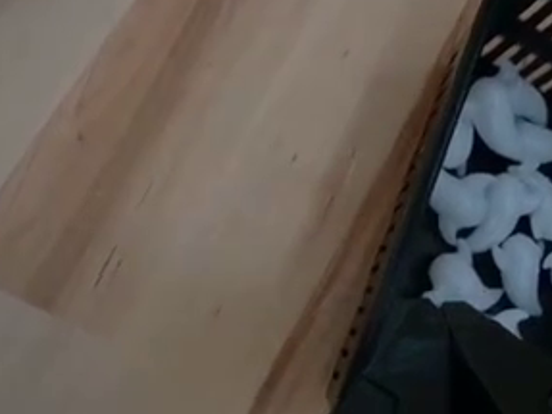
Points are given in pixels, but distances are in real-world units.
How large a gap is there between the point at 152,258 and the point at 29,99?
5.7cm

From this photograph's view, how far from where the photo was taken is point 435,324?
0.091 metres

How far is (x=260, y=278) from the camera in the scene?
7.91 inches

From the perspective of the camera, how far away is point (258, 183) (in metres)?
0.204

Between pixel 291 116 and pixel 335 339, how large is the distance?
0.245 feet

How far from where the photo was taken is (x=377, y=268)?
6.52 inches

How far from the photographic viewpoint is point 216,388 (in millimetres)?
194

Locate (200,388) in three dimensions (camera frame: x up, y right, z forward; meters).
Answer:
(-0.055, -0.022, 0.194)

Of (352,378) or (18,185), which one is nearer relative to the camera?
(352,378)

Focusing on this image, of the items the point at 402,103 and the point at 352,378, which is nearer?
the point at 352,378

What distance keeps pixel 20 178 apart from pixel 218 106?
6.0 cm

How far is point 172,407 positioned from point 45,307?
4.6 cm

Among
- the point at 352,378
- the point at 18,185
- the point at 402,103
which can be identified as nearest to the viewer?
the point at 352,378

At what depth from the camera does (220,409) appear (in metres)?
0.194

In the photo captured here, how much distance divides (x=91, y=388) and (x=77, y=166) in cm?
6.4

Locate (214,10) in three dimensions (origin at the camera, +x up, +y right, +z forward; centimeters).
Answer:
(6.3, -1.9, 20.8)

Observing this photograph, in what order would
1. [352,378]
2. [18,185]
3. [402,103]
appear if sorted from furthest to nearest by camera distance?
[402,103] > [18,185] > [352,378]

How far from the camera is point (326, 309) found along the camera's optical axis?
20.4 centimetres

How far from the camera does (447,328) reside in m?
0.089

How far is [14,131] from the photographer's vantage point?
0.193 metres

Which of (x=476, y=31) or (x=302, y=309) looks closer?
(x=476, y=31)

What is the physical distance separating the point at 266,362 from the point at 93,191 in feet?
0.238

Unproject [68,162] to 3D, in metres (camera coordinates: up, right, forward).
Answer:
(0.013, -0.058, 0.195)
